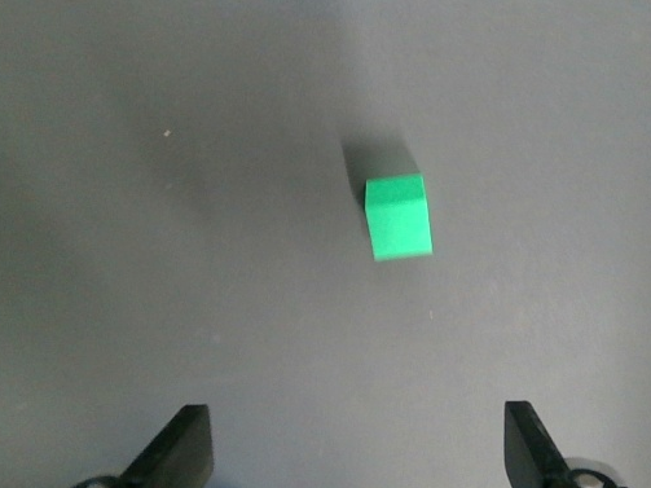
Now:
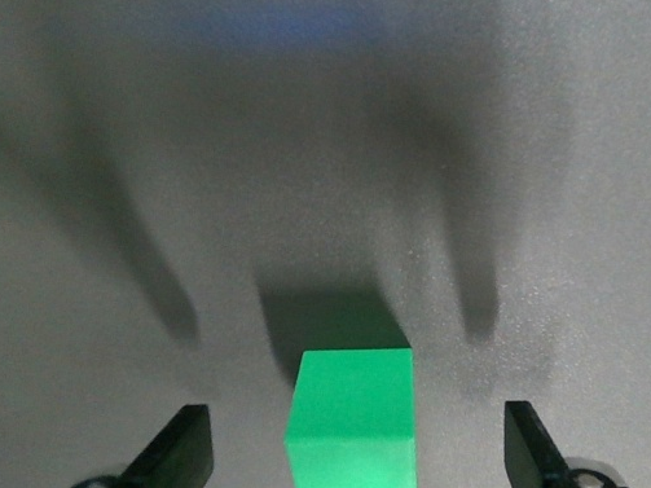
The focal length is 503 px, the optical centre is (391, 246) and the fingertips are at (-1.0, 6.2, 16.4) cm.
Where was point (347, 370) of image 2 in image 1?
[392, 196]
